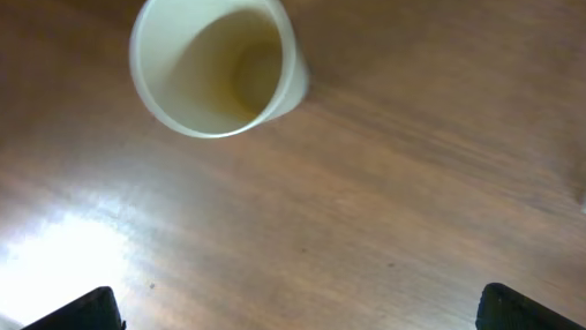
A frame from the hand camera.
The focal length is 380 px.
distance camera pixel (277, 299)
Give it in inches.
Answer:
16.0 inches.
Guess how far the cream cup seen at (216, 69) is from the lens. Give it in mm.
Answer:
330 millimetres.
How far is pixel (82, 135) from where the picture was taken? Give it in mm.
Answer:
415 millimetres.
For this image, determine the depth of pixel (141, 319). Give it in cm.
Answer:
43.6 centimetres.
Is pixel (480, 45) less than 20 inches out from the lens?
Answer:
Yes.
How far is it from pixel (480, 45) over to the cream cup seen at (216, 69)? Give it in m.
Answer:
0.239 metres.
